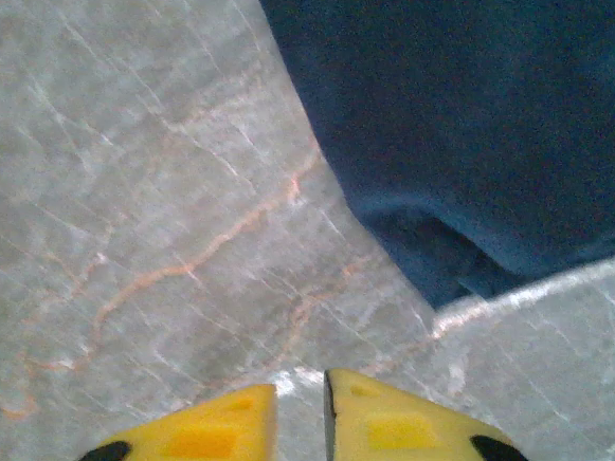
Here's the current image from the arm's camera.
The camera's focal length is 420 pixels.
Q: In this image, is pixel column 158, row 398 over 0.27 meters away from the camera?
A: No.
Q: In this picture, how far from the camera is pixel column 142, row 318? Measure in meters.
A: That's 0.137 meters.
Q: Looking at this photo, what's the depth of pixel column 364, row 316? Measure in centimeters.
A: I'd say 13.0 centimeters.
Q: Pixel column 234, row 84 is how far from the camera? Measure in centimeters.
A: Somewhere near 12.8 centimeters.
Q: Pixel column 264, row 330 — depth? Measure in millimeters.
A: About 133 millimeters.
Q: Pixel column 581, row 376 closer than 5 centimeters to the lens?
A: No.
